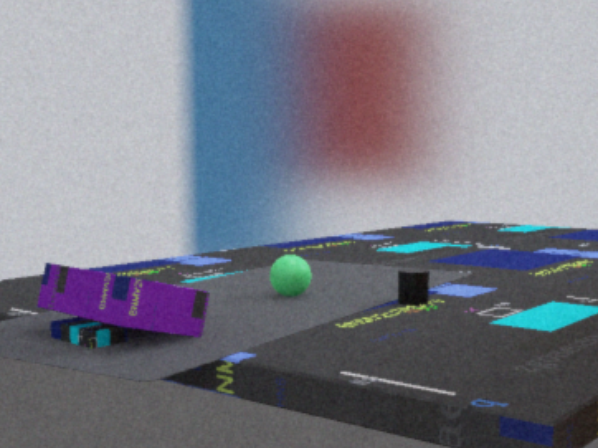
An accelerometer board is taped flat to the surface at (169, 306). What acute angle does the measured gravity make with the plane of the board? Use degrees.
0
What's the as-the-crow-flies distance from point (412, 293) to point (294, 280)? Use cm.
12
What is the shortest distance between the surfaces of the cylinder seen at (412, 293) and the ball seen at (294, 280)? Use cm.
9
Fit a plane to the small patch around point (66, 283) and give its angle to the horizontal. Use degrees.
75
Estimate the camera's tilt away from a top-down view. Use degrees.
85
